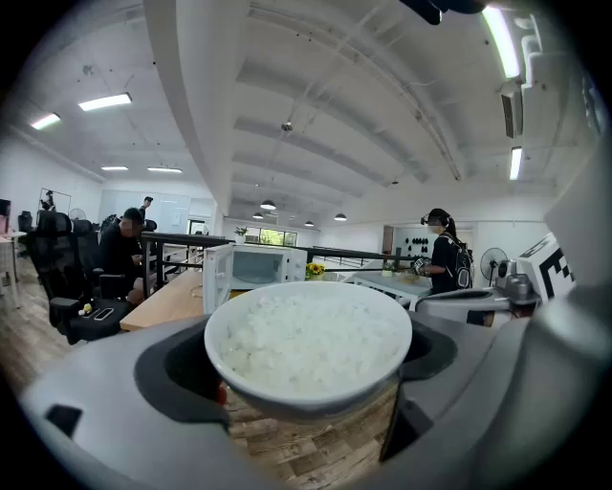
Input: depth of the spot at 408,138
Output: 246.6cm
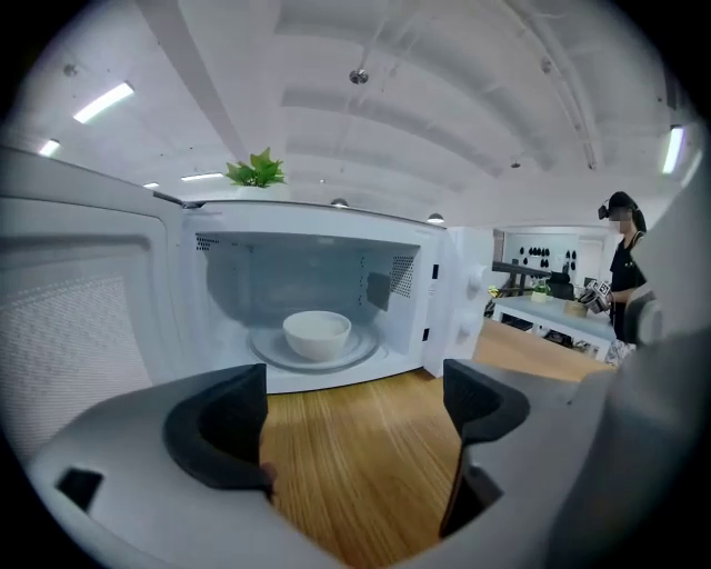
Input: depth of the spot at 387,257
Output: 32.0cm
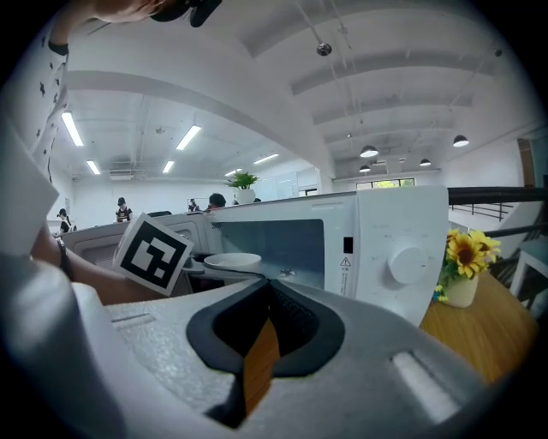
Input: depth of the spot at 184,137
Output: 237.6cm
